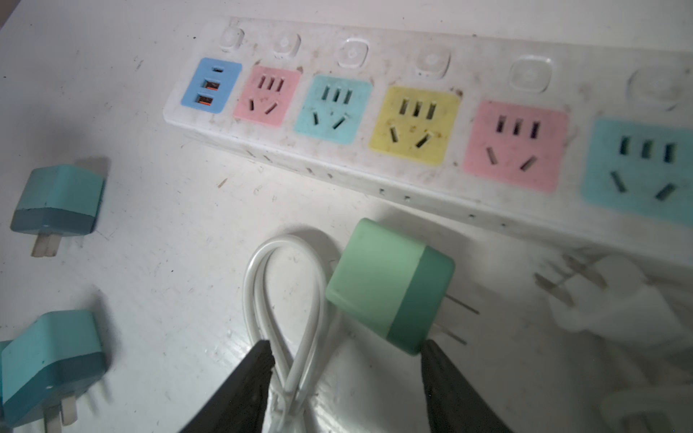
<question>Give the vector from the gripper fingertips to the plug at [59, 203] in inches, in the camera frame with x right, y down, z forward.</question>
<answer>(-7.8, -2.2, 2.9)</answer>
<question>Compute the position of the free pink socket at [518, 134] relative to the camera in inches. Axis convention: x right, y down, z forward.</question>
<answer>(2.8, -1.2, 4.0)</answer>
